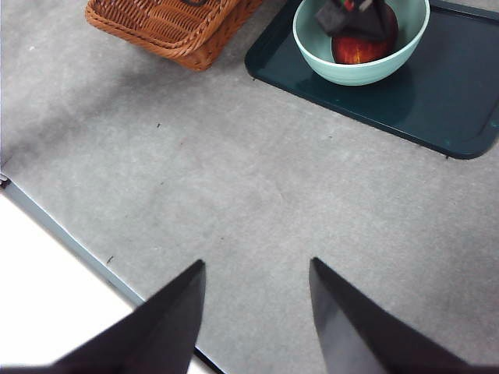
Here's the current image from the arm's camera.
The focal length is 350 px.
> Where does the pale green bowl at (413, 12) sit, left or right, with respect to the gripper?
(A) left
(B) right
B
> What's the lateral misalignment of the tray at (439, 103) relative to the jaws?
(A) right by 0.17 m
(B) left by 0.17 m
A
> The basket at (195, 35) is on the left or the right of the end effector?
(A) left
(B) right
A
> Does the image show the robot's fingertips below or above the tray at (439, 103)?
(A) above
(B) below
B
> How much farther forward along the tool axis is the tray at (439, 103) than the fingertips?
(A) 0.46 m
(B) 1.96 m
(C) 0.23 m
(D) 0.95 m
C
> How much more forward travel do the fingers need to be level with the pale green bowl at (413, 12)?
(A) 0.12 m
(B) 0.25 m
B
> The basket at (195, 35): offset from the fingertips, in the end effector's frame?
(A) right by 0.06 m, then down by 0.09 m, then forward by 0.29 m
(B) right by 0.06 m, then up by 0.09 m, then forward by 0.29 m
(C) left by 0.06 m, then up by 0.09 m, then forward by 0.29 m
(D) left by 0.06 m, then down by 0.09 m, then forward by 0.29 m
C
